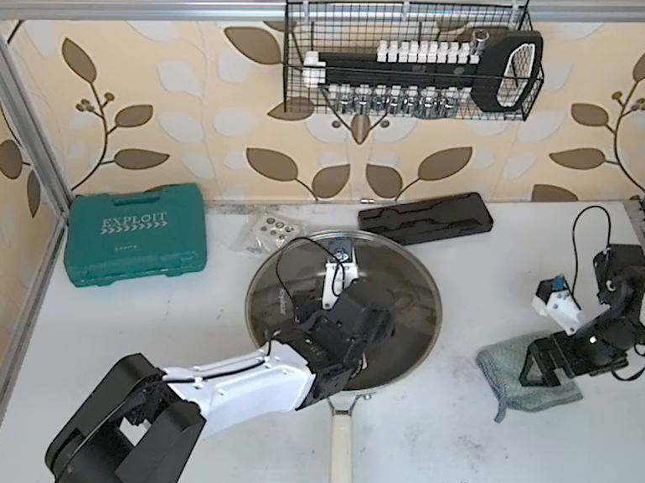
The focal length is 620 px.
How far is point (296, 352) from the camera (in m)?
0.66
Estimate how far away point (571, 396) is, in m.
0.95
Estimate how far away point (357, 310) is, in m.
0.69
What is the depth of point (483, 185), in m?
1.23
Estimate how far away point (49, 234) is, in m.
1.24
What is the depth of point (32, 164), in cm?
115.6
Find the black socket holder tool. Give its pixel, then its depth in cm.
(495, 71), 85.1 cm
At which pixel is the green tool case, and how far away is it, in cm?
(161, 228), 112.5 cm
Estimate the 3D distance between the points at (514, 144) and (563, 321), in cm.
42.0
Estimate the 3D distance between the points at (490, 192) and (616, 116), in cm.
26.1
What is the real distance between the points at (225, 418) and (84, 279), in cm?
63.2
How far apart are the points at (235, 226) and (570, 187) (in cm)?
67.3
